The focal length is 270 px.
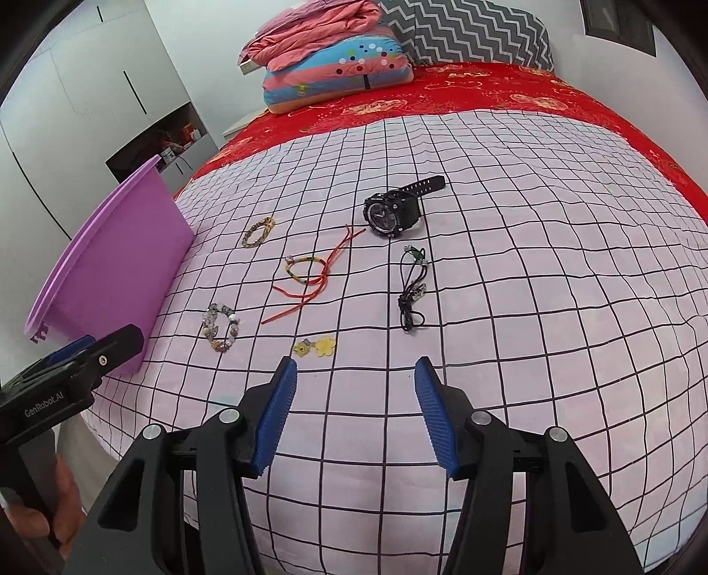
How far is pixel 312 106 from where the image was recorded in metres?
0.918

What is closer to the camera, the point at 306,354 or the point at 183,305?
the point at 306,354

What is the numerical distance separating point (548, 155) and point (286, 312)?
1.666 ft

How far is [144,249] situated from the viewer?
0.321m

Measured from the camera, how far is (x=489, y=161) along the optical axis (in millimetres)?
363

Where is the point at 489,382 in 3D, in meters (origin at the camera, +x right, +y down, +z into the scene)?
(0.104, 0.063, 0.188)

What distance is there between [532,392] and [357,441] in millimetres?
143

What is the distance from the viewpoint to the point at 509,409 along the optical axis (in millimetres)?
171

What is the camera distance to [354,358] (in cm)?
23.1

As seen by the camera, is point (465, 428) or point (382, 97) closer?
point (465, 428)

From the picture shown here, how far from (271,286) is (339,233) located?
4.29 inches

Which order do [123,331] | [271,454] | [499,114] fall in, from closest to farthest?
1. [271,454]
2. [123,331]
3. [499,114]

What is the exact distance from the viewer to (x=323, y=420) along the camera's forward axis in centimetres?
20.5

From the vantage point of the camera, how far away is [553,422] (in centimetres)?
15.4

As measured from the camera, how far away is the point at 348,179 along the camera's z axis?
0.417 m

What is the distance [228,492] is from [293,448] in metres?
0.168

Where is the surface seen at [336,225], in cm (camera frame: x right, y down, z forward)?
(-2.6, -10.0, 34.9)
